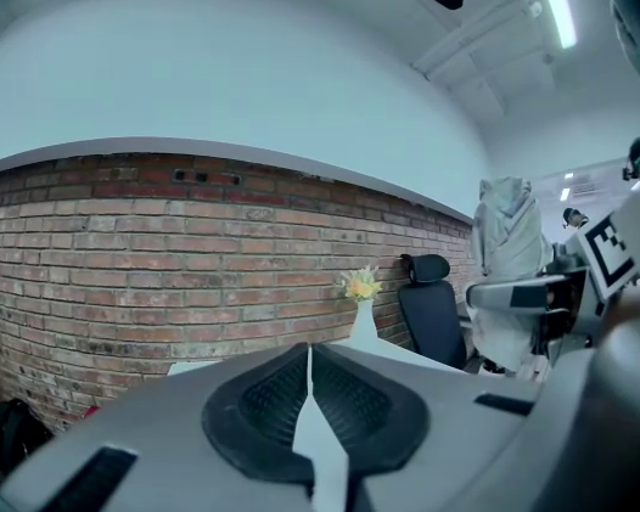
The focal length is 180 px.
Tell me how far it is between the point at (318, 256) and the point at (331, 184). Report lengths in m. Just the number.
0.327

In three-dimensional space, how far apart are the point at (269, 273) and the point at (425, 195)? Report lengths in m. Just the number.
0.880

How far into the scene is the point at (318, 256), counting from the camera? Report lengths in m. Just the number.
0.734

the point at (150, 195) further than 0.22 m from cam
(yes/no)
Yes

What depth does the camera see the point at (331, 184) at? Report lengths in m. Just the number.
0.781

